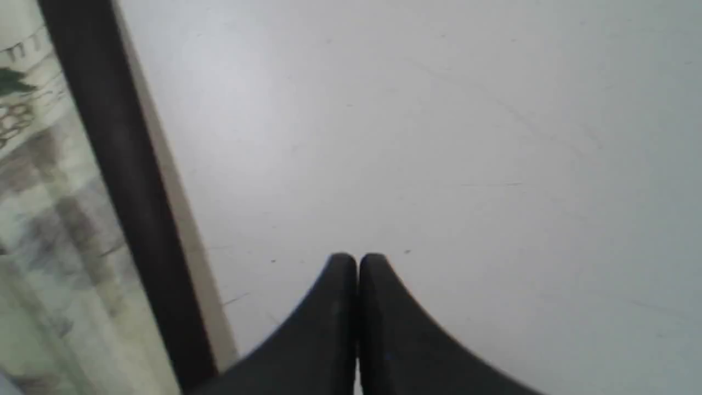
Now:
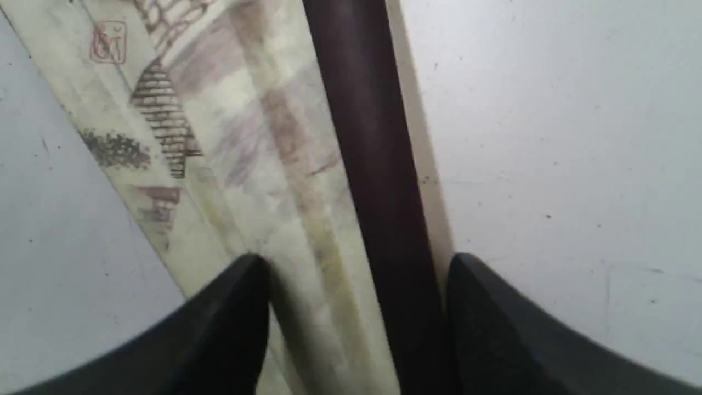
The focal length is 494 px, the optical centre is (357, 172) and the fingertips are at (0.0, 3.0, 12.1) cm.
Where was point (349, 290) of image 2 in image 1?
[138, 336]
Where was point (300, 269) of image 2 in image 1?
[97, 325]
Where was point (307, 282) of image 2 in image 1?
[104, 333]
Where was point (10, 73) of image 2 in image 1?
out of view
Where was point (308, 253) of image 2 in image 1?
[103, 313]
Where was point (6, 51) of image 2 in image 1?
out of view
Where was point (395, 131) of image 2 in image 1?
[164, 218]
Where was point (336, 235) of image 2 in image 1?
[125, 296]
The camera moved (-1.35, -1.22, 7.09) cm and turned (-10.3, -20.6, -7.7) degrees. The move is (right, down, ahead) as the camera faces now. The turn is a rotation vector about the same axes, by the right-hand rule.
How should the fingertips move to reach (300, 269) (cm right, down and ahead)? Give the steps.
Match in image 1: (97, 325)
Lens distortion: small
Without the rotation = (97, 325) rotated by (10.3, 20.6, 7.7) degrees = (290, 200)
Disparity in y = 200 - 269 = -69 px
Pixels from centre = 200 - 172 = 28 px
Depth = (focal length · move down - pixels from centre · move ahead) / disparity = (494 · (-1.22) - 28 · 7.09) / (-69) = (-602.68 - 198.52) / (-69) = -801.2 / (-69) = 11.6 cm
Right of the camera = (x - centre x) · depth / focal length = (300 - 357) · 11.6 / 494 = -1.3 cm
Down from the camera = (y - centre y) · depth / focal length = (269 - 172) · 11.6 / 494 = 2.3 cm
Offset = (right, down, depth) - fingertips = (-1.3, 2.3, 11.6) - (0.0, 3.0, 12.1) = (-1.3, -0.7, -0.5) cm
Between the fingers? yes
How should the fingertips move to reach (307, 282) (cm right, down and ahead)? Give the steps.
Match in image 1: (104, 333)
Lens distortion: small
Without the rotation = (104, 333) rotated by (10.3, 20.6, 7.7) degrees = (295, 208)
Disparity in y = 208 - 282 = -74 px
Pixels from centre = 208 - 172 = 36 px
Depth = (focal length · move down - pixels from centre · move ahead) / disparity = (494 · (-1.22) - 36 · 7.09) / (-74) = (-602.68 - 255.24) / (-74) = -857.92 / (-74) = 11.6 cm
Right of the camera = (x - centre x) · depth / focal length = (307 - 357) · 11.6 / 494 = -1.2 cm
Down from the camera = (y - centre y) · depth / focal length = (282 - 172) · 11.6 / 494 = 2.6 cm
Offset = (right, down, depth) - fingertips = (-1.2, 2.6, 11.6) - (0.0, 3.0, 12.1) = (-1.2, -0.4, -0.5) cm
Between the fingers? yes
